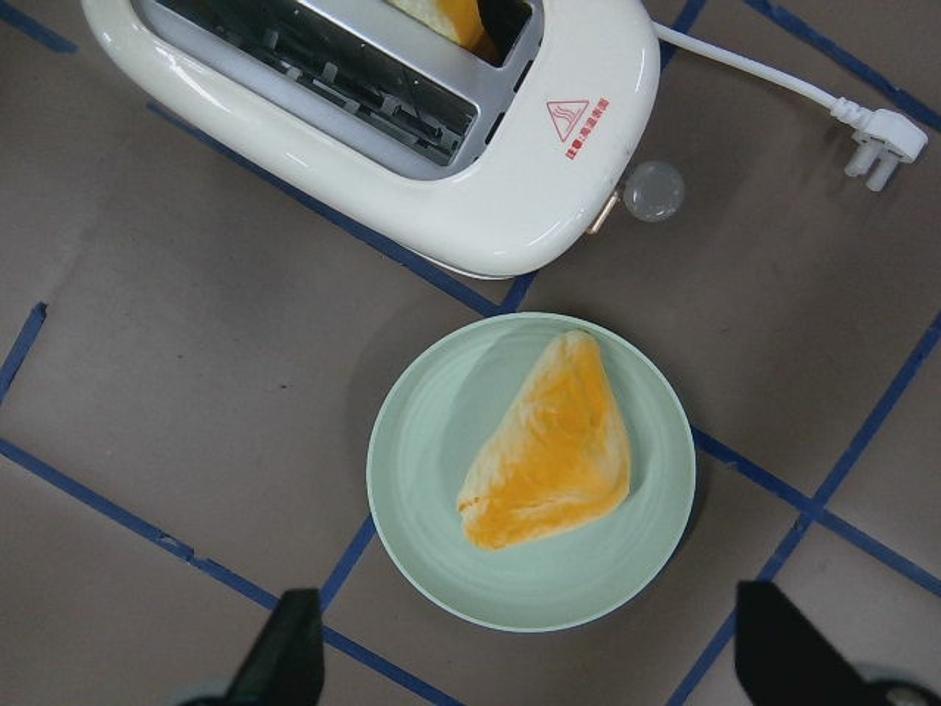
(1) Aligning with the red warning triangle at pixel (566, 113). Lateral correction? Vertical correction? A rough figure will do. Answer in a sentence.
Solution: That's 23 mm right and 139 mm up.
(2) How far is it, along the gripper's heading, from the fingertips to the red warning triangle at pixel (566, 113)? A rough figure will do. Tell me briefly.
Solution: Approximately 108 mm.
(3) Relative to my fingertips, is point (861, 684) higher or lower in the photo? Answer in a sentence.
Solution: In the photo, point (861, 684) appears lower than the fingertips.
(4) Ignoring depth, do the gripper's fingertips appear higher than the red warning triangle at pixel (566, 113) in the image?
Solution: No.
